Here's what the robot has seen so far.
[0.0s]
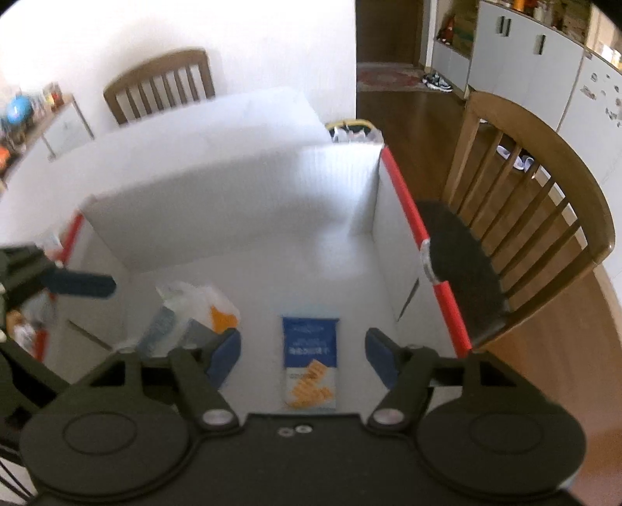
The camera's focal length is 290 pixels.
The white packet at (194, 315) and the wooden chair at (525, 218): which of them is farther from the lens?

The wooden chair.

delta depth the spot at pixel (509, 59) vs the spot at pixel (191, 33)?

390 mm.

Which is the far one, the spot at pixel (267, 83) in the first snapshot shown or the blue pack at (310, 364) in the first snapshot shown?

The spot at pixel (267, 83) in the first snapshot shown.

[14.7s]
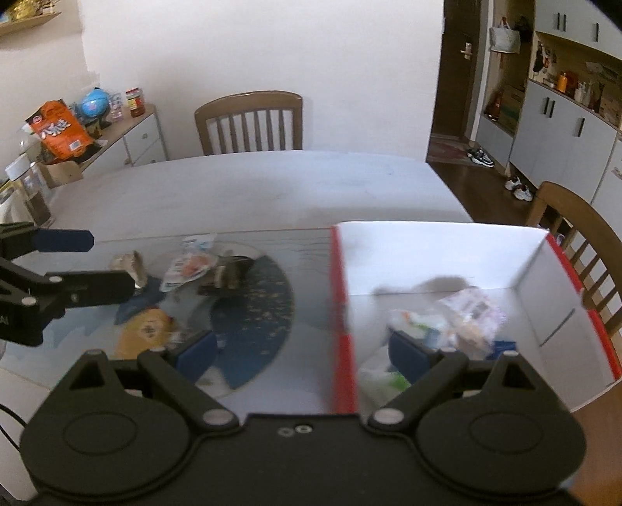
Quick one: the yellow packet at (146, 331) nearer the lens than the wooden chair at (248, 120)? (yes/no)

Yes.

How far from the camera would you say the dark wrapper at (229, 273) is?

338 mm.

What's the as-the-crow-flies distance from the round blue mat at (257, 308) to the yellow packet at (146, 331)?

134 mm.

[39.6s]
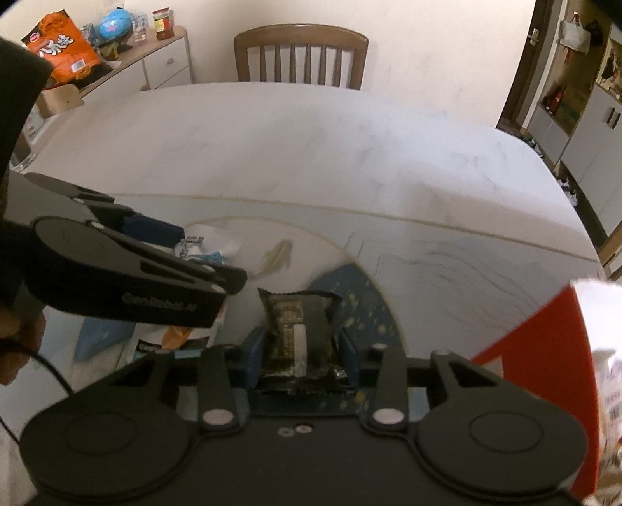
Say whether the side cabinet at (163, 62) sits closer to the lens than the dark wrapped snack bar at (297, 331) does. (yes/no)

No.

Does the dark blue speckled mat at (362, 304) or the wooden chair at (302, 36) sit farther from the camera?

The wooden chair.

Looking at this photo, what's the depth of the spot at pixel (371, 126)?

341 mm.

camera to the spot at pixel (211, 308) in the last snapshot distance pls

123 mm.

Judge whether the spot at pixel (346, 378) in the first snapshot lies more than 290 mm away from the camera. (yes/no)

No.

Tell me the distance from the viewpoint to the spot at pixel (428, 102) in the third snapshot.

944 mm.

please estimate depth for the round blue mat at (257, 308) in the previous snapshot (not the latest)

341 mm.

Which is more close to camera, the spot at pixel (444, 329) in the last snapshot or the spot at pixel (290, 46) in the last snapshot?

The spot at pixel (444, 329) in the last snapshot.

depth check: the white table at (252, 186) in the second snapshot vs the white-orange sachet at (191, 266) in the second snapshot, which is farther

The white table.

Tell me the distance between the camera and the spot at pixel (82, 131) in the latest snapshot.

368 mm.

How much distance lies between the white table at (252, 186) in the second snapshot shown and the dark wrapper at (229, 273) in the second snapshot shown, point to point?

255 mm.

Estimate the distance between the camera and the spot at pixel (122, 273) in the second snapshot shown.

137 mm.

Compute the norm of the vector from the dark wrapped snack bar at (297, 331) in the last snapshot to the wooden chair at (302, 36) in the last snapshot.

1012 mm.

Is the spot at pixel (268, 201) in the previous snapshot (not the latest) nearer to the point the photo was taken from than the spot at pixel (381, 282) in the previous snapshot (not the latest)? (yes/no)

No.

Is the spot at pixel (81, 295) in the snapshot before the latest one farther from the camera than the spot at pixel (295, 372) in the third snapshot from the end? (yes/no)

No.

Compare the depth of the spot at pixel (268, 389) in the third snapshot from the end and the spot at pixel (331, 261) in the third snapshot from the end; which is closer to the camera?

The spot at pixel (268, 389) in the third snapshot from the end.

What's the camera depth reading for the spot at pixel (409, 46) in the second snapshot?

905 mm.

